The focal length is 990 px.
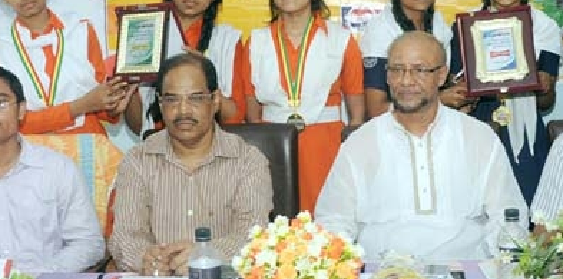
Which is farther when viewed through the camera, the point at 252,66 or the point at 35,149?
the point at 252,66

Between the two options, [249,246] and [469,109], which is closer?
[249,246]

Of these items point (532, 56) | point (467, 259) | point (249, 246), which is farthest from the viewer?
point (532, 56)

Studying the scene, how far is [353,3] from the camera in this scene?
5.38 m

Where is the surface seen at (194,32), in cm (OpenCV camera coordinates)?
(-41, -51, 469)

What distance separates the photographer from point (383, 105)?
4.39 metres

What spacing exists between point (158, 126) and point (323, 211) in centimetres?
152

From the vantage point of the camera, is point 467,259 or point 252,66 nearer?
point 467,259

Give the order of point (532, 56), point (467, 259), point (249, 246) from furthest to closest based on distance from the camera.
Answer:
point (532, 56)
point (467, 259)
point (249, 246)

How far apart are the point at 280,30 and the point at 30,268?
1716 millimetres

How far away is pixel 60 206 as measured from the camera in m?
3.47

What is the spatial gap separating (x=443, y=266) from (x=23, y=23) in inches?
102

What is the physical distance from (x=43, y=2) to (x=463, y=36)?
6.30ft

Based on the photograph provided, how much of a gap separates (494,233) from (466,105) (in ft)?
3.95

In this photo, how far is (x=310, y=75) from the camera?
4.48 meters

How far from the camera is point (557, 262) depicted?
228 centimetres

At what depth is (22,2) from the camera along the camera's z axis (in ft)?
14.9

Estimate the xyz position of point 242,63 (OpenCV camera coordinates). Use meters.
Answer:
(-0.18, -0.36, 4.72)

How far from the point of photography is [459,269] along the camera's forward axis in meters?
2.79

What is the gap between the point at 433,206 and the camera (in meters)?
3.39

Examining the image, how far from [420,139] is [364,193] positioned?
0.27m

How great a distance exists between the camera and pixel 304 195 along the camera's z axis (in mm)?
4412

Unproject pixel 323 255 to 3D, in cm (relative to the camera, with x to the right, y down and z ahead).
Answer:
(9, 26, 224)
